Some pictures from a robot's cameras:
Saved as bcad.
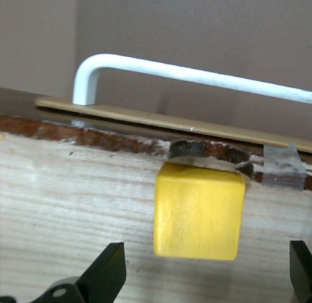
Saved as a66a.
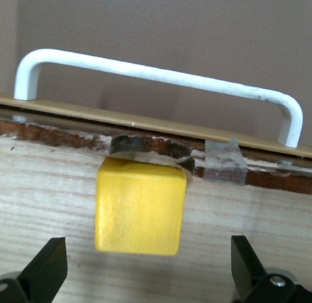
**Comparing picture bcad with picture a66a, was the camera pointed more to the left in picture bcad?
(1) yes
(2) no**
1

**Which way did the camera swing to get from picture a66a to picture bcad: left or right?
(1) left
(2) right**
1

